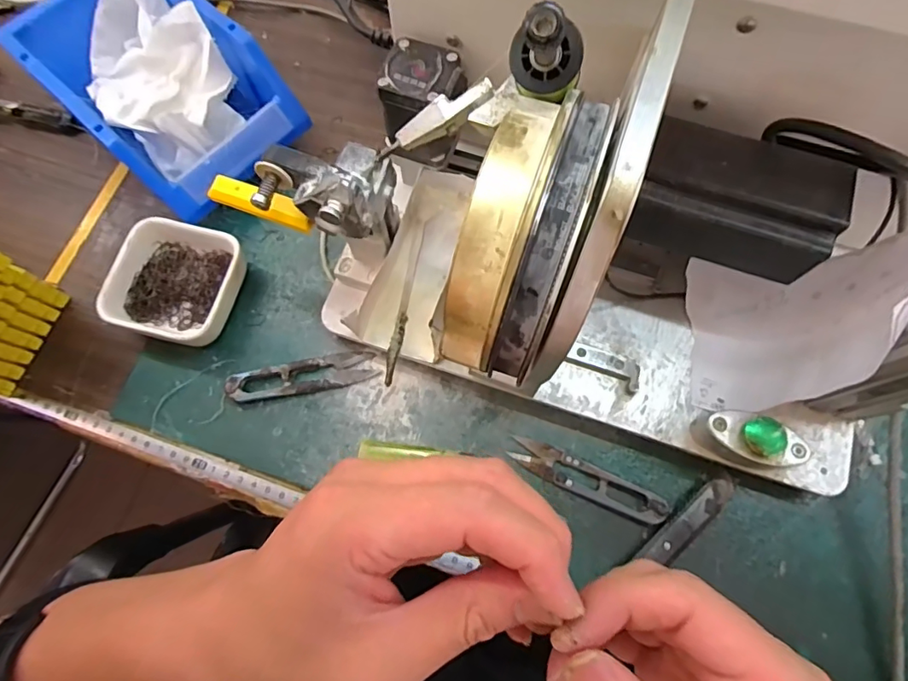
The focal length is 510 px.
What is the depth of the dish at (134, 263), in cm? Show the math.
Opposite edges: (114, 259), (236, 299)
True size ≈ 9.2 cm
Size in the image = √((236 - 114)² + (299 - 259)²) = 128 px
Depth = focal length × true size / size in the image = 510 × 9.2 / 128 = 36.7 cm
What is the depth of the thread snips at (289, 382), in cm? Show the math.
Opposite edges: (228, 397), (375, 368)
True size ≈ 10.3 cm
Size in the image = √((375 - 228)² + (397 - 368)²) = 150 px
Depth = focal length × true size / size in the image = 510 × 10.3 / 150 = 35.0 cm
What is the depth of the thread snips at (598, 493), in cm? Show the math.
Opposite edges: (511, 437), (671, 510)
True size ≈ 11.3 cm
Size in the image = √((671 - 511)² + (510 - 437)²) = 176 px
Depth = focal length × true size / size in the image = 510 × 11.3 / 176 = 32.7 cm
